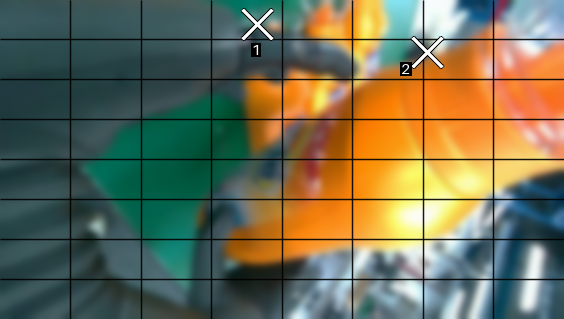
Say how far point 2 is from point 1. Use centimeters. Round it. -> Roughly 76 centimetres in a straight line.
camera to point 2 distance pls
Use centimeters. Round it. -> Close to 86 centimetres.
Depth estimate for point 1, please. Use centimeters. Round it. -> Around 28 centimetres.
